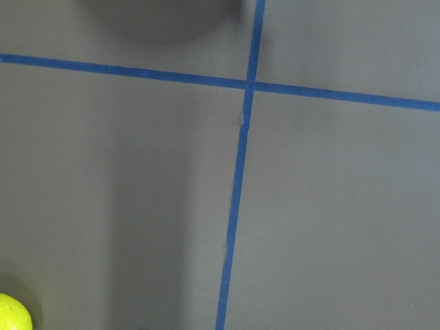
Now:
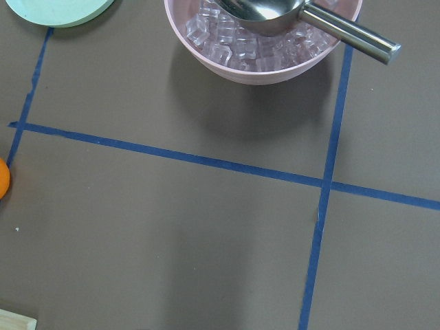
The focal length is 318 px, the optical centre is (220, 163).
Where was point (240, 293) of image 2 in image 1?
[170, 202]
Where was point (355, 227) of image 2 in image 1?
[279, 127]
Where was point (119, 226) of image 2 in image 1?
[38, 148]
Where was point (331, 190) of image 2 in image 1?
[255, 91]
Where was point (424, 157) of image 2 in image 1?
[348, 49]
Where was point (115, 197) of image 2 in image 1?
[29, 119]
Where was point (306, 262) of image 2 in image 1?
[232, 166]
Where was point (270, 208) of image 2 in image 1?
[194, 115]
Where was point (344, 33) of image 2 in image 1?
out of view
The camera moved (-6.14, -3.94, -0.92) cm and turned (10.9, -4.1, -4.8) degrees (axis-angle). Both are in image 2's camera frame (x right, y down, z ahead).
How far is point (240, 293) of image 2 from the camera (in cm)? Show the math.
Match in image 1: (170, 202)
Lens distortion: small
Without the rotation = (170, 202) rotated by (-10.9, 4.1, 4.8) degrees = (186, 261)
Shift in x = 186 - 240 = -54 px
Pixels from centre = 186 - 220 = -34 px
Depth = (focal length * move right - pixels from centre * move ahead) / shift = (318 * (-6.14) - (-34) * (-0.92)) / (-54) = (-1952.52 - 31.28) / (-54) = -1983.8 / (-54) = 36.7 cm
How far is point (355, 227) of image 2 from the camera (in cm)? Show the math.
Match in image 1: (279, 127)
Lens distortion: small
Without the rotation = (279, 127) rotated by (-10.9, 4.1, 4.8) degrees = (303, 194)
Shift in x = 303 - 355 = -52 px
Pixels from centre = 303 - 220 = 83 px
Depth = (focal length * move right - pixels from centre * move ahead) / shift = (318 * (-6.14) - 83 * (-0.92)) / (-52) = (-1952.52 - (-76.36)) / (-52) = -1876.16 / (-52) = 36.1 cm
